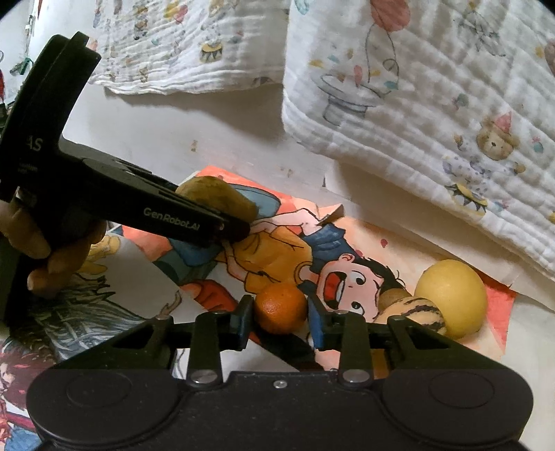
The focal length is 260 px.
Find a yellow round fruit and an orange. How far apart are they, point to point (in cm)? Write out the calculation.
Yellow round fruit: at (450, 284), depth ~ 14.3 cm
Orange: at (280, 306), depth ~ 13.4 cm
Offset in the image plane ~ 11.2 cm
Depth offset = 14.3 - 13.4 = 0.9 cm
Total distance = sqrt(offset in the image plane**2 + depth offset**2) = sqrt(11.2**2 + 0.9**2) = 11.2 cm
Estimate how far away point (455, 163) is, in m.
0.13
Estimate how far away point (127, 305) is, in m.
0.16
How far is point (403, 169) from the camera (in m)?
0.14
